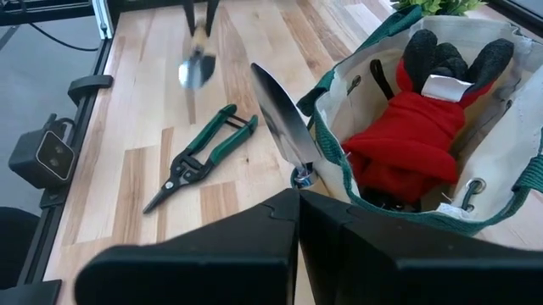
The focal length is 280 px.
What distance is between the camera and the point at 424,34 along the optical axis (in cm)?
20.8

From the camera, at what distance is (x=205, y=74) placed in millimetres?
347

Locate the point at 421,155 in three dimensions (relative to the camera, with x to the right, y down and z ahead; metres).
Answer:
(0.114, 0.001, 0.210)

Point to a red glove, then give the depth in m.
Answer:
[407, 135], 0.213 m

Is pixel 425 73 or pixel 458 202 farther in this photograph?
pixel 425 73

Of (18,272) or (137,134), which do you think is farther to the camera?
(137,134)

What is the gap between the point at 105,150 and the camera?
1.099ft

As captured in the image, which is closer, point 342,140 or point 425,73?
point 425,73

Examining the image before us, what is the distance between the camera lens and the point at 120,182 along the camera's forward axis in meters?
0.304

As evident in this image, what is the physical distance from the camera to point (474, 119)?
0.217 m

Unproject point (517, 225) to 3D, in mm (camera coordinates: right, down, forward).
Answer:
(233, 68, 260)

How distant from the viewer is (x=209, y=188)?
0.971ft

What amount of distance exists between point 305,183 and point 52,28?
27.33 inches

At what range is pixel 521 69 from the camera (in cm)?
19.5

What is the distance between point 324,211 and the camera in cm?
7.1

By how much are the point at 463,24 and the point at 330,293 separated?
0.801ft

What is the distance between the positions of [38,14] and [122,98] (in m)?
0.373

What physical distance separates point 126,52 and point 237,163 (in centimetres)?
32.6
